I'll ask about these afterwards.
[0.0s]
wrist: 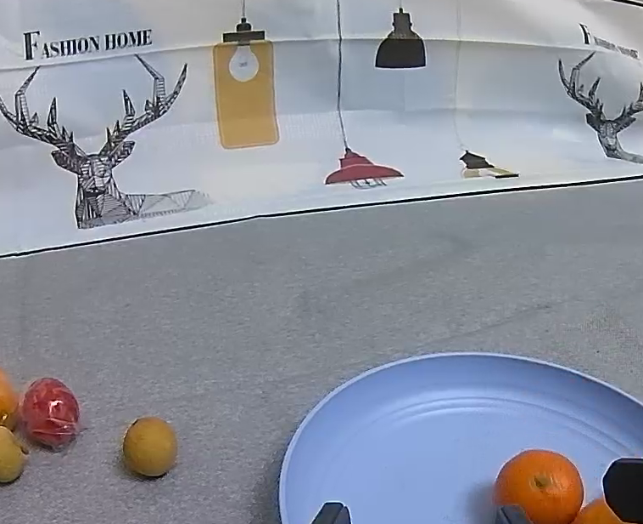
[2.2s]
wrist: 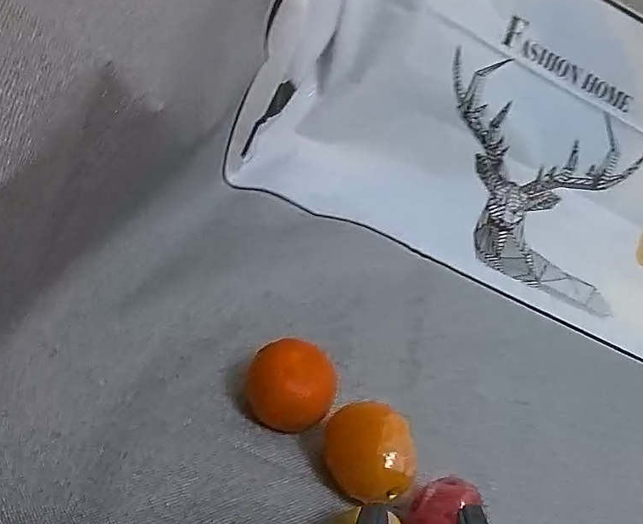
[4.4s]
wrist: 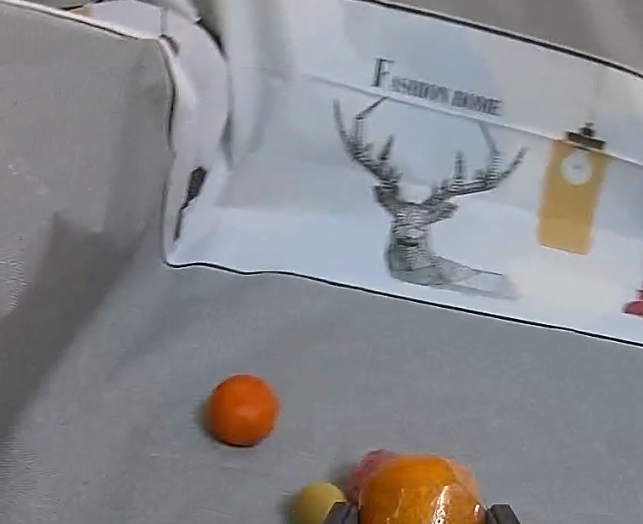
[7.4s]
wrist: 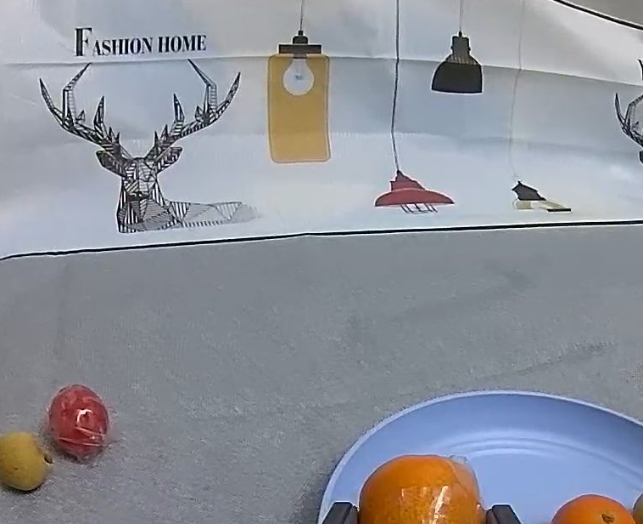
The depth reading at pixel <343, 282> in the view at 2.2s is 358 millimeters.
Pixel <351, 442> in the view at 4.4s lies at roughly 343 millimeters from the camera.
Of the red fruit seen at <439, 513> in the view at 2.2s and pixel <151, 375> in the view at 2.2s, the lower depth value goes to the red fruit seen at <439, 513> in the view at 2.2s.
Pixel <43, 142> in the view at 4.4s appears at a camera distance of 265 millimeters.
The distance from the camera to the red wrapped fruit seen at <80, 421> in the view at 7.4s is 270 millimeters.
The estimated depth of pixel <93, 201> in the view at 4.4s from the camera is 289 millimeters.
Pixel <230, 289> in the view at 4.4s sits 464 millimeters from the camera.
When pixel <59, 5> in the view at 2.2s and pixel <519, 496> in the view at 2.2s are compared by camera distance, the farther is pixel <519, 496> in the view at 2.2s.
